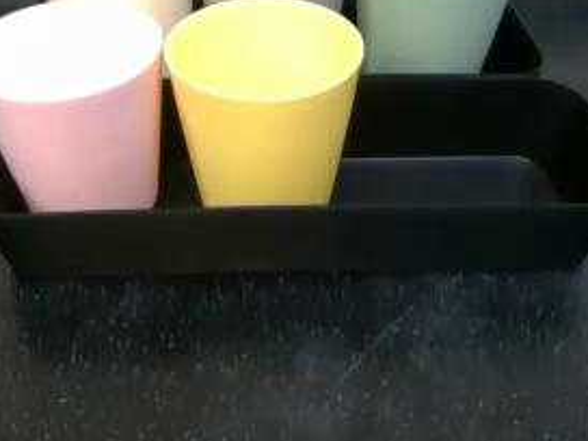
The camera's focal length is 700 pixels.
- Camera distance of the spot at <251, 85>?
A: 11.7 centimetres
B: 18.7 centimetres
C: 30.0 centimetres
- C: 30.0 centimetres
- Tell me the distance from the camera to the spot at <22, 135>.
A: 53.0 centimetres
B: 24.4 centimetres
C: 11.2 centimetres
D: 5.2 centimetres
- B: 24.4 centimetres
- Looking at this photo, what's the depth of the spot at <152, 113>?
A: 26.6 centimetres
B: 14.9 centimetres
- A: 26.6 centimetres
- Where along the depth axis is the spot at <470, 437>, counting from the camera?
A: 36.5 centimetres
B: 25.1 centimetres
C: 17.3 centimetres
- B: 25.1 centimetres
- What's the depth to the spot at <308, 221>?
A: 18.9 centimetres
B: 39.4 centimetres
C: 27.2 centimetres
D: 56.9 centimetres
- C: 27.2 centimetres
